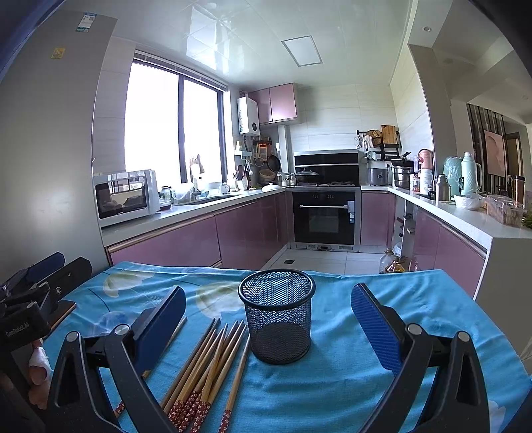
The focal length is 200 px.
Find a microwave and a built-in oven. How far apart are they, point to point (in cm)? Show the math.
Microwave: at (126, 196), depth ≈ 81.6 cm
Built-in oven: at (326, 212), depth ≈ 228.0 cm
Offset in the image plane ≈ 136.4 cm
Depth offset = 228.0 − 81.6 = 146.4 cm
Straight-line distance = √(offset in the image plane² + depth offset²) = √(136.4² + 146.4²) = 200.1 cm
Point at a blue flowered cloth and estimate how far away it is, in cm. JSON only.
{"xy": [333, 388], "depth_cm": 15.9}
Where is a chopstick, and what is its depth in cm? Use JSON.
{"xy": [237, 379], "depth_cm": 18.3}
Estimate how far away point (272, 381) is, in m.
0.18
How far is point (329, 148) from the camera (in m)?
2.52
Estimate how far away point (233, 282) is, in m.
0.42
